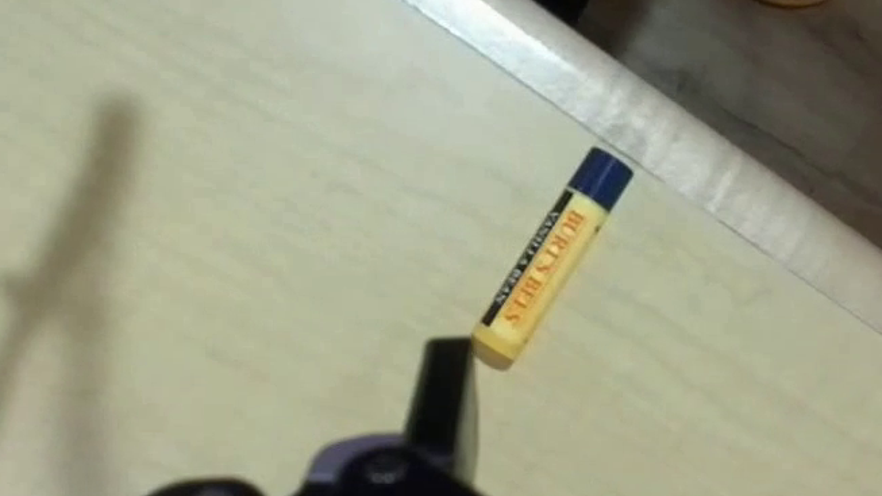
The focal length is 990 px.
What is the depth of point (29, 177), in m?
0.291
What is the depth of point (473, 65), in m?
0.306
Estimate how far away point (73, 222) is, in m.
0.293
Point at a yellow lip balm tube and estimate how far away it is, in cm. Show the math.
Location: (543, 272)
Endpoints: (486, 358), (615, 157)
Apparent size = sqrt((615 - 486)^2 + (358 - 157)^2) = 239 px
True size: about 7.4 cm
Depth = focal length * true size / apparent size = 990 * 7.4 / 239 = 30.7 cm
